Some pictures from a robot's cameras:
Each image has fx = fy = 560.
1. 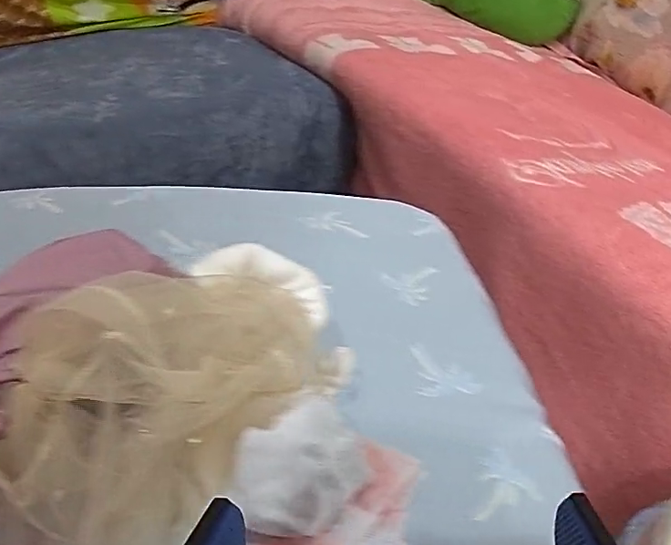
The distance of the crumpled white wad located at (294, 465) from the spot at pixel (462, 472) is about 11.9 centimeters.
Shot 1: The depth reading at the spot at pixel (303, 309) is 24.8 centimeters.
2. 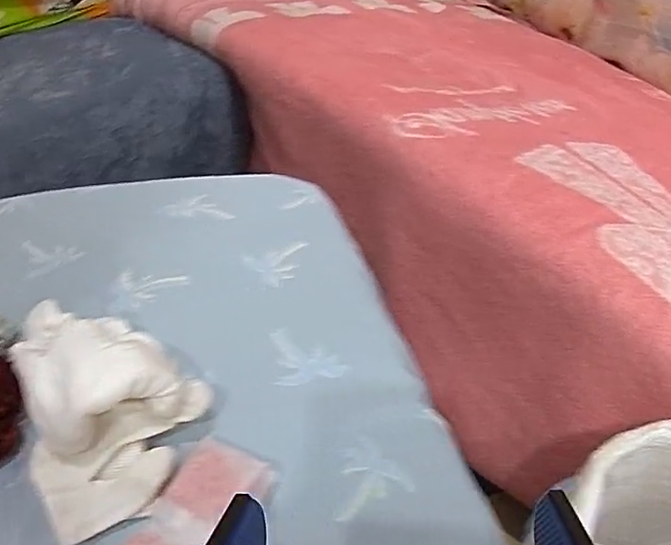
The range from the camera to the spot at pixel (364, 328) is 35.6 centimeters.
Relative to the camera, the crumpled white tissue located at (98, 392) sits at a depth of 22.7 centimeters.
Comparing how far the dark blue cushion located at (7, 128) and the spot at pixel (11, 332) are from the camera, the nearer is the spot at pixel (11, 332).
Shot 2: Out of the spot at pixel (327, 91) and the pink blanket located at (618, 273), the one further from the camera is the spot at pixel (327, 91).
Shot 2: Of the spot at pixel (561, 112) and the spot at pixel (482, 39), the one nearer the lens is the spot at pixel (561, 112).
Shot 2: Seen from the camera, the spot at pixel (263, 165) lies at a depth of 70.4 centimeters.
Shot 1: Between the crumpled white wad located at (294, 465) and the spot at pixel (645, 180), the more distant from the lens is the spot at pixel (645, 180).
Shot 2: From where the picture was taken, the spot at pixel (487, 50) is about 76.6 centimeters away.
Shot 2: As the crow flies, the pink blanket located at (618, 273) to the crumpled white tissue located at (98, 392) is 35.0 centimeters.
